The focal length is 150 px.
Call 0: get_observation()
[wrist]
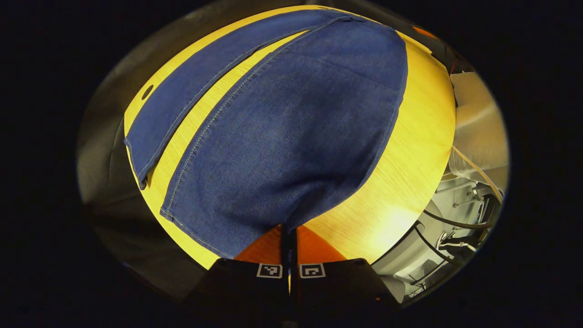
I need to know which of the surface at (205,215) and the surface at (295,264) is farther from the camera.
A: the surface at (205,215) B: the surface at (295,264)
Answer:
A
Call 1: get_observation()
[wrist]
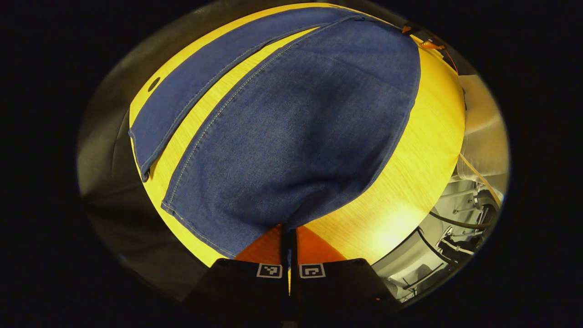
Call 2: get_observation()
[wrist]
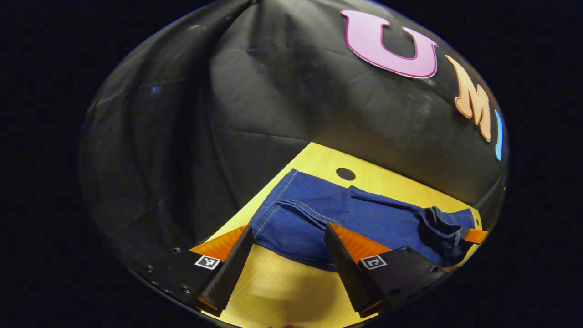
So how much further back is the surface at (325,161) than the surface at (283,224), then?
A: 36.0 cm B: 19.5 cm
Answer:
B
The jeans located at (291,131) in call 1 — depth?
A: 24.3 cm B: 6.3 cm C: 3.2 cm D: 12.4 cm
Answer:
D
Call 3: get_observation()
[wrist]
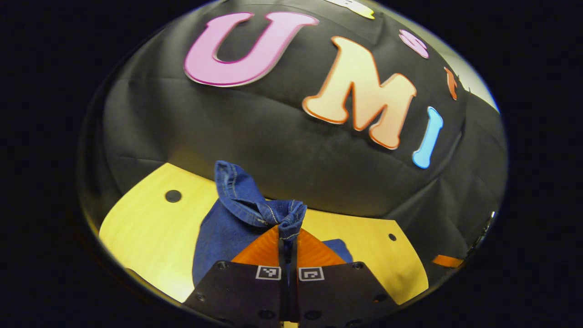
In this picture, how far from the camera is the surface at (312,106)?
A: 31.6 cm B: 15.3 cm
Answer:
A
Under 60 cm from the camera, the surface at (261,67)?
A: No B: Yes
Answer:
B
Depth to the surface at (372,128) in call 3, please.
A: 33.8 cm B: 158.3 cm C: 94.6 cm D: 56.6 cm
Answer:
A
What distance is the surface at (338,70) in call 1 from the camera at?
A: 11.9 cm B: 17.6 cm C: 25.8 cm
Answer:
A
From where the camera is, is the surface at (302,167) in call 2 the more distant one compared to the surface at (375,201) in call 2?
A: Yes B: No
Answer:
A
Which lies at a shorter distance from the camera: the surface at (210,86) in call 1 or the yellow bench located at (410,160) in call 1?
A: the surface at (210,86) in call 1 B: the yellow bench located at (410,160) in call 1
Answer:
B
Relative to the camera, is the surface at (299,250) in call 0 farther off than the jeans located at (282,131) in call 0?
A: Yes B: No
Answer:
B
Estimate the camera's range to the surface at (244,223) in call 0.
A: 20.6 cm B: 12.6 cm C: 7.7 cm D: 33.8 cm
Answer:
B
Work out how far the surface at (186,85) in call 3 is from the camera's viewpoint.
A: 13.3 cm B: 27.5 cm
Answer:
B
